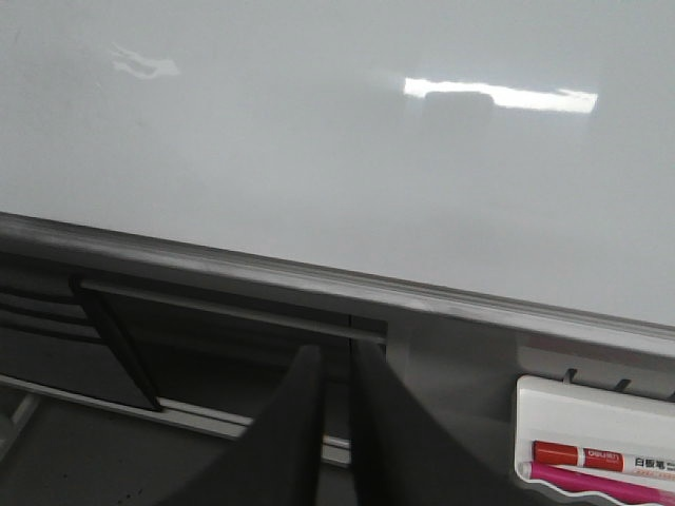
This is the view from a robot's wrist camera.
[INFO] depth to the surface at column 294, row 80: 31.0 cm
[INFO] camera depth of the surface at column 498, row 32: 27.4 cm
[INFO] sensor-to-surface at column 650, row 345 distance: 30.3 cm
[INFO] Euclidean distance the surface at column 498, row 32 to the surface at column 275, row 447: 26.3 cm
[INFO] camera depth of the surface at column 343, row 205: 32.4 cm
